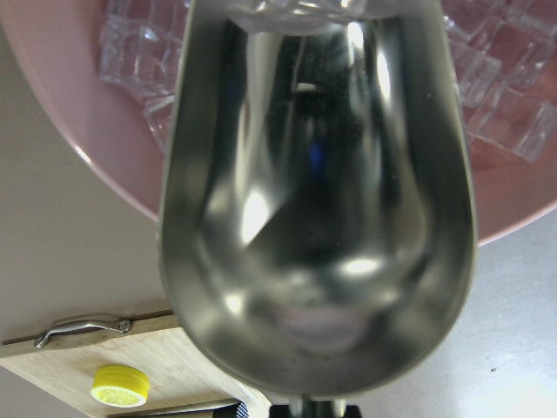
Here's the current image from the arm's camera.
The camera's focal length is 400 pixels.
In camera coordinates, the point at <104, 76> has a depth of 14.9 centimeters.
Looking through the camera, the point at <450, 266> is about 13.7 centimeters away.
From the viewpoint of this photo, the point at <95, 77> is 14.6 centimeters away.
The point at <450, 266> and the point at <104, 76> are 14.1 centimeters apart.
Looking through the camera, the point at <28, 67> is about 12.1 centimeters away.
Of the point at <218, 147> and the point at <510, 75>, the lower depth value goes to the point at <218, 147>.
The picture puts the point at <488, 151> at a depth of 16.8 centimeters.
